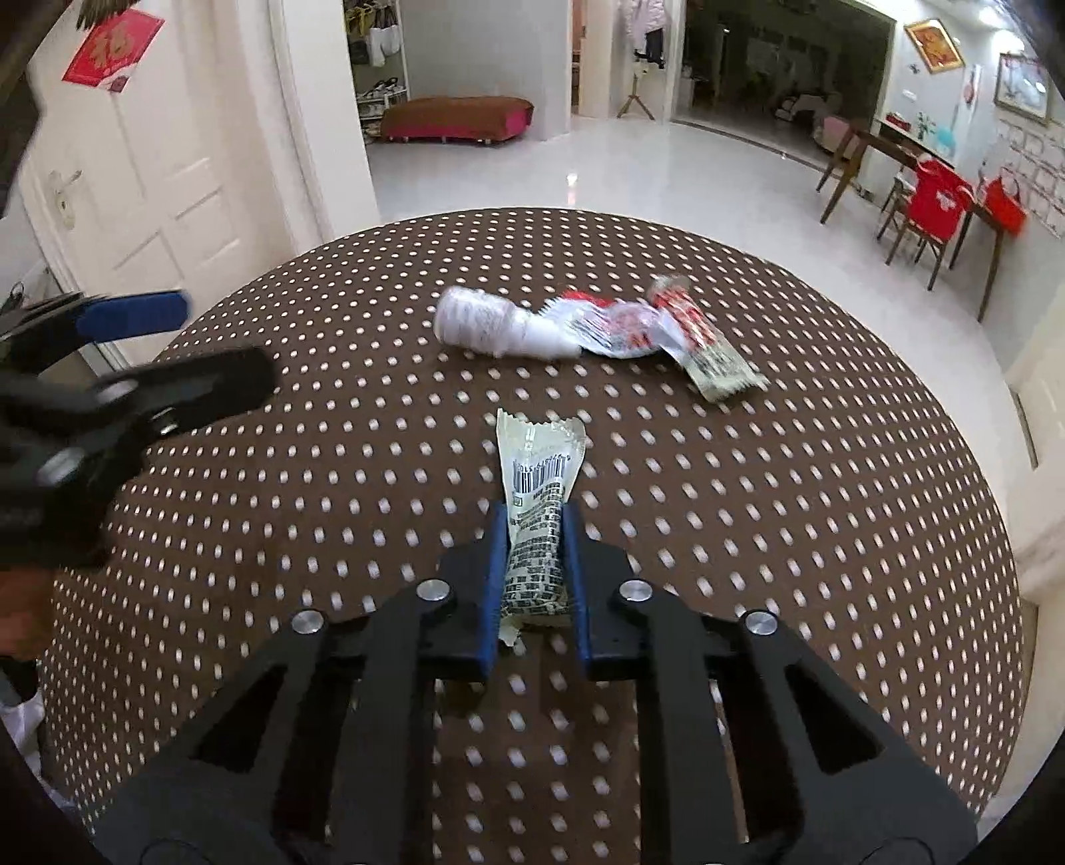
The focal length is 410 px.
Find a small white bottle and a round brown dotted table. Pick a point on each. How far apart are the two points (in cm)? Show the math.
Small white bottle: at (496, 325), depth ≈ 15.9 cm
Round brown dotted table: at (831, 532), depth ≈ 11.6 cm
Difference in the image plane ≈ 14.6 cm
Depth difference = 15.9 - 11.6 = 4.3 cm
Straight-line distance = sqrt(difference in the image plane^2 + depth difference^2) = sqrt(14.6^2 + 4.3^2) = 15.2 cm
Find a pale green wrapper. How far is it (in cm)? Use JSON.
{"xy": [541, 485], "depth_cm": 12.2}
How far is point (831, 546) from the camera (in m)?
0.11
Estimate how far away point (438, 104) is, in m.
2.38
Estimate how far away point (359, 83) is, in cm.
246.5
